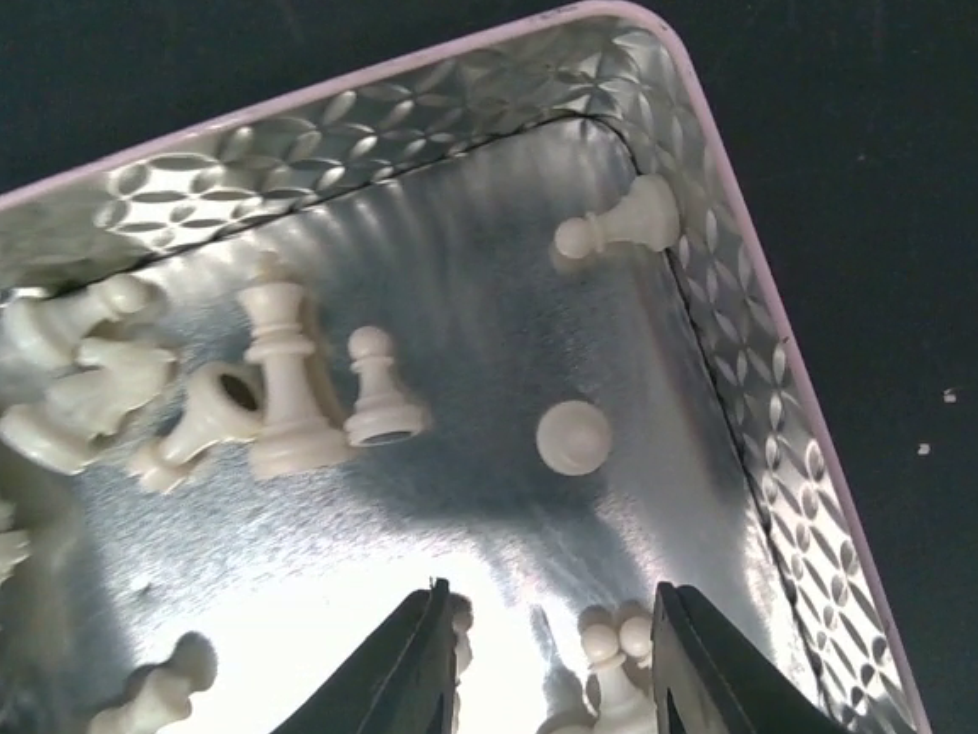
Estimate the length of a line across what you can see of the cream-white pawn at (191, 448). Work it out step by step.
Actual size ≈ 2.9 cm
Edges: (162, 491), (243, 376)
Size in pixels = √((243 - 162)² + (491 - 376)²) = 141 px
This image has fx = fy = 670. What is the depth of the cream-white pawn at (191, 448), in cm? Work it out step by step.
Depth = focal length × actual size / size in pixels = 670 × 2.9 / 141 = 13.8 cm
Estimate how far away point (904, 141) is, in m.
0.15
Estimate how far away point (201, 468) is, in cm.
14.5
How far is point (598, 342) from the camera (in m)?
0.15
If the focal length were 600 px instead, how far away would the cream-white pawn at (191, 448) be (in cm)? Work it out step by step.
Depth = focal length × actual size / size in pixels = 600 × 2.9 / 141 = 12.3 cm
